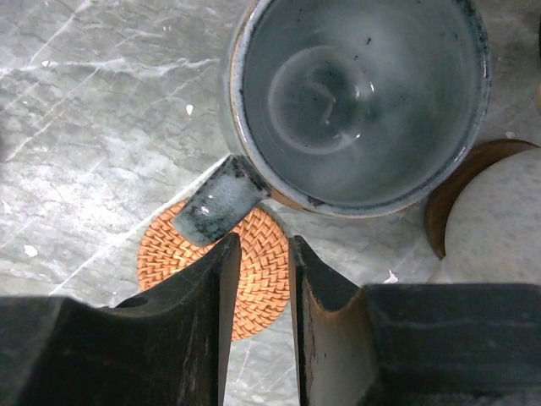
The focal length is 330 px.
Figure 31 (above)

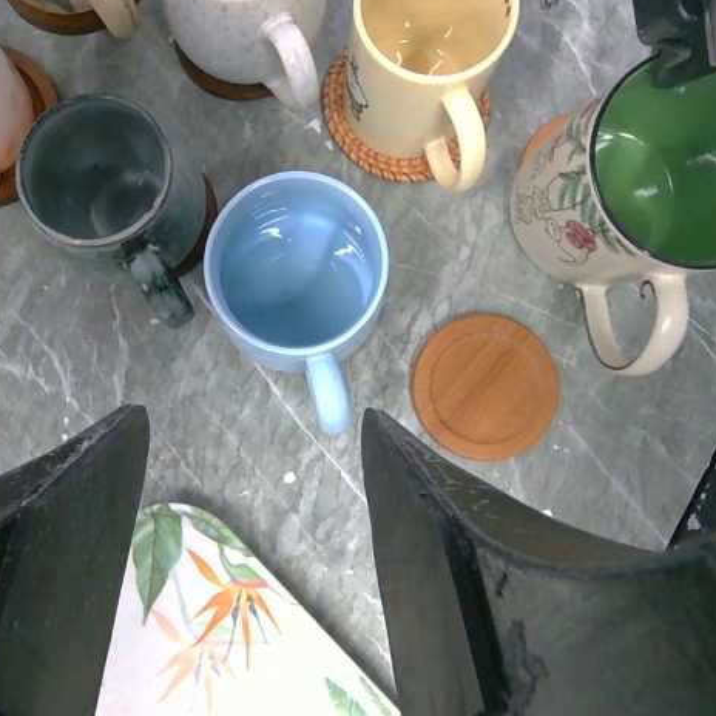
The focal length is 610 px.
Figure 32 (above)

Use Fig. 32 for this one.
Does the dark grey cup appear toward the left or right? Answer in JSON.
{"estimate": "left"}
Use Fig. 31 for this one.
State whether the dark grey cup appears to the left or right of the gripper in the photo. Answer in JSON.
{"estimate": "right"}
